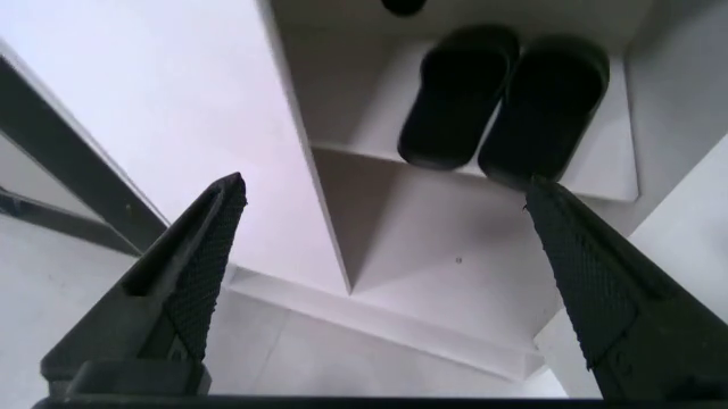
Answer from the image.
1. Is point (355, 39) or point (455, 97) the nearer one?
Going with point (455, 97).
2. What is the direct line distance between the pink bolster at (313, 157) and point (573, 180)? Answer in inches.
I don't see the pink bolster anywhere in the frame.
3. Locate the black slippers with one point.
(456, 97)
